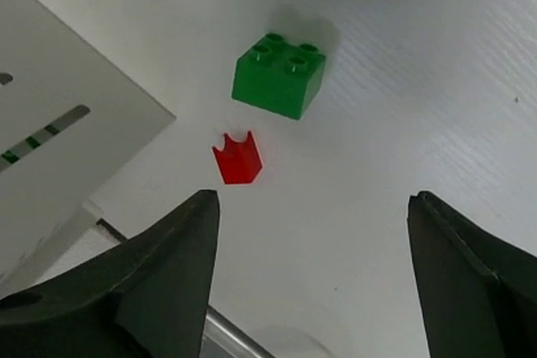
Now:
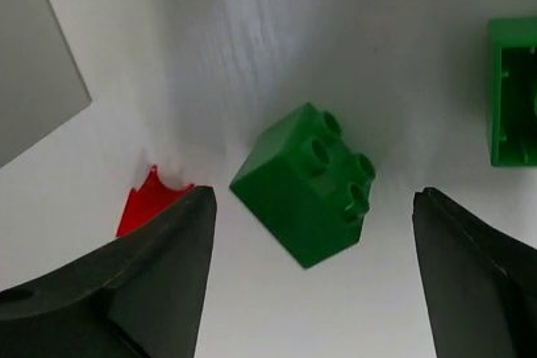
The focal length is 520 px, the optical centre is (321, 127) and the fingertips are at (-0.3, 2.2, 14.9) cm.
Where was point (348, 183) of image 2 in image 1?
[287, 58]
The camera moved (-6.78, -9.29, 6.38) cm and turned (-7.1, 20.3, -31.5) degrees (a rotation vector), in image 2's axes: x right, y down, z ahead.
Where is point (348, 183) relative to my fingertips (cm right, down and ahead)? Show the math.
Match in image 1: (287, 58)
Lens distortion: small
With the camera's turn undone = (287, 58) rotated by (7.1, -20.3, 31.5) degrees = (162, -76)
Parallax in y = -76 - 183 = -259 px
Pixels from centre = -76 - 127 = -203 px
Depth = (focal length * move down - pixels from centre * move ahead) / parallax = (520 * (-9.29) - (-203) * 6.38) / (-259) = (-4830.8 - (-1295.14)) / (-259) = -3535.66 / (-259) = 13.7 cm
Right of the camera = (x - centre x) * depth / focal length = (348 - 321) * 13.7 / 520 = 0.7 cm
Down from the camera = (y - centre y) * depth / focal length = (183 - 127) * 13.7 / 520 = 1.5 cm
From the fingertips = (right, down, depth) - fingertips = (0.7, 1.5, 13.7) - (-0.3, 2.2, 14.9) = (1.0, -0.7, -1.2) cm
Between the fingers? maybe
